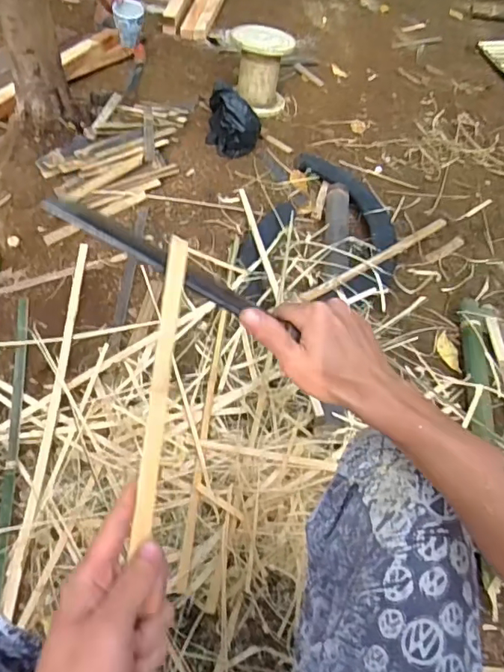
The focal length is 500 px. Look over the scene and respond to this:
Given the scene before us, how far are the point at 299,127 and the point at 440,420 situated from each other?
1.45m

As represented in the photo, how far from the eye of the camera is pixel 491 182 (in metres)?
1.52

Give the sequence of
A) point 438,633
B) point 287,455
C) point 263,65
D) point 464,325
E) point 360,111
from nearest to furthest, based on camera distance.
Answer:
point 438,633 < point 287,455 < point 464,325 < point 263,65 < point 360,111

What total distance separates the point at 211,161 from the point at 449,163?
755 mm

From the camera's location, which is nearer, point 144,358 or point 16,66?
point 144,358

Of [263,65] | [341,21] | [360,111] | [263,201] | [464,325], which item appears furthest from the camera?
[341,21]

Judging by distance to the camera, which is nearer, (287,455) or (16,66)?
(287,455)

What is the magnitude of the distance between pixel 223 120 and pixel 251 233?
1.218 ft

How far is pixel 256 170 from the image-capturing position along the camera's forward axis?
142.0 cm

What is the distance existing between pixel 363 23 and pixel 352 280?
5.797ft

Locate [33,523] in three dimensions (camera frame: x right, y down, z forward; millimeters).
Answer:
(-356, 305, 813)

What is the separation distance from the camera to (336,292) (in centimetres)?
106.4

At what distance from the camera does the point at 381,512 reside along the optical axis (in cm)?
44.7

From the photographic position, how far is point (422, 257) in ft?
4.14

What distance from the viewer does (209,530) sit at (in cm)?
80.9

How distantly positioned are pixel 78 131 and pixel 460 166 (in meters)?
1.13

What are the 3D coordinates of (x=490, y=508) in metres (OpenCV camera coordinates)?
(0.176, 0.127, 0.369)

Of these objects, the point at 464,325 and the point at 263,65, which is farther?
the point at 263,65

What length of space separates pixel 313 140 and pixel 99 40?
0.82 metres

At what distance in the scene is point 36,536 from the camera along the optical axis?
2.626ft

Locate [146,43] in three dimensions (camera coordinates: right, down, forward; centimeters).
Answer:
(-39.5, -109.8, 188.1)

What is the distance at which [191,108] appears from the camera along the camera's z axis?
1.54 metres

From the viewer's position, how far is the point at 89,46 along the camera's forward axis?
5.392ft
